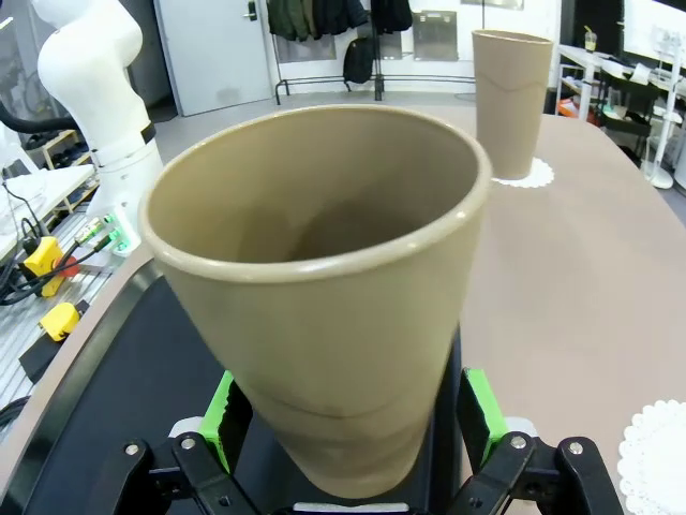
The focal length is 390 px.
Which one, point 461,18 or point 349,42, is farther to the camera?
point 349,42

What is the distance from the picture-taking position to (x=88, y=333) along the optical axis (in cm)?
27.8

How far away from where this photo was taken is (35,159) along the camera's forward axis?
1927 mm

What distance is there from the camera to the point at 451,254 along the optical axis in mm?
66

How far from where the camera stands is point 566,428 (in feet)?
0.60

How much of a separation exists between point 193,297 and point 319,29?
3.75 m

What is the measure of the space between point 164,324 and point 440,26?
3821 millimetres

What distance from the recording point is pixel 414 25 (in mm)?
3137

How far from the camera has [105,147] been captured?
0.49m

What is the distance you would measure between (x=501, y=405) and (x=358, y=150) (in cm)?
17.0

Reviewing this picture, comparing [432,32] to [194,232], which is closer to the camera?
[194,232]

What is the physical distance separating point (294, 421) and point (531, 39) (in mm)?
427

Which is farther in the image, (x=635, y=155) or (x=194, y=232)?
(x=635, y=155)

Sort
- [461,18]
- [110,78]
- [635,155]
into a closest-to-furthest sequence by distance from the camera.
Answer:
[110,78]
[635,155]
[461,18]

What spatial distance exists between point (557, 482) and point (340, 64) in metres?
4.05

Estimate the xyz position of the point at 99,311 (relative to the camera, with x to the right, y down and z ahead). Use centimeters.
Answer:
(-21.7, 3.6, 29.6)

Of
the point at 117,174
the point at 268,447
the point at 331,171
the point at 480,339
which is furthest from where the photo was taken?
the point at 117,174

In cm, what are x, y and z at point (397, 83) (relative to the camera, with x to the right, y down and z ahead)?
(52.4, -188.3, 356.6)

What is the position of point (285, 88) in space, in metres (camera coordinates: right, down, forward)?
(-0.618, -1.911, 3.736)

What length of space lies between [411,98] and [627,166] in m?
3.37

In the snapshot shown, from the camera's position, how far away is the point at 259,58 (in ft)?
11.41

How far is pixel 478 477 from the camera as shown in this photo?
7.8cm

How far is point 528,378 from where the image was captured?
21.4 centimetres
